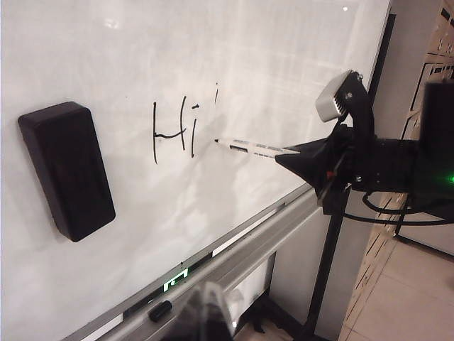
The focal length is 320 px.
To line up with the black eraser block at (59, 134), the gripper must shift left.
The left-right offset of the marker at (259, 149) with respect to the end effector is 4.1 cm right.
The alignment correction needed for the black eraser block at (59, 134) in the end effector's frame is 13.3 cm left and 2.2 cm down.
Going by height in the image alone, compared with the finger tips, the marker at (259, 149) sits higher.
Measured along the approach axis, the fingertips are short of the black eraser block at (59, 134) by 17.7 cm.
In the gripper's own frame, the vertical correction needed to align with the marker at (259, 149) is 10.4 cm down.
